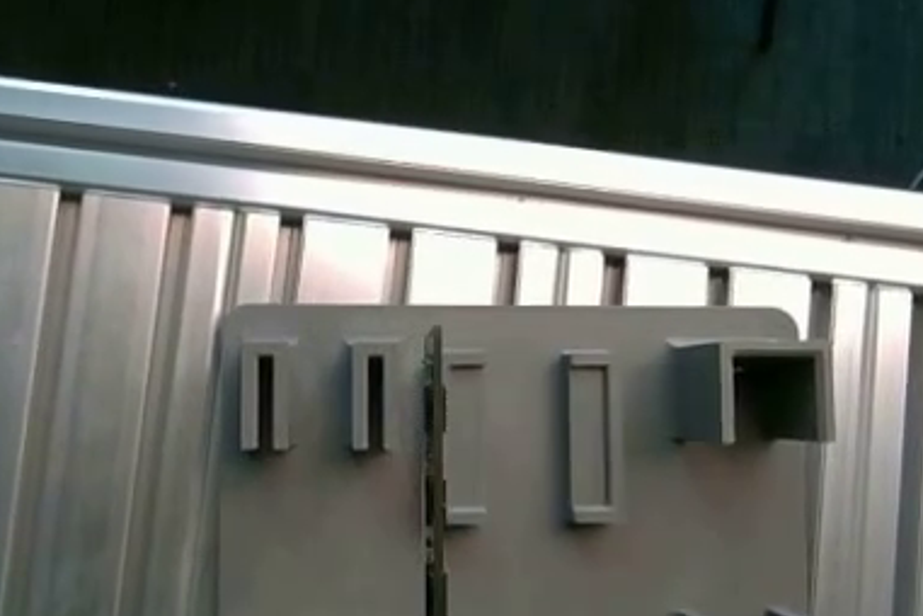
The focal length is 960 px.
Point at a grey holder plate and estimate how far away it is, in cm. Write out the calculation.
Location: (626, 554)
Opposite edges: (220, 557), (804, 561)
Size in the image = √((804 − 220)² + (561 − 557)²) = 584 px
Actual size ≈ 20.6 cm
Depth = focal length × actual size / size in the image = 960 × 20.6 / 584 = 33.9 cm
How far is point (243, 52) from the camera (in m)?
1.167
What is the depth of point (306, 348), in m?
0.335
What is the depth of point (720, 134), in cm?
119.1
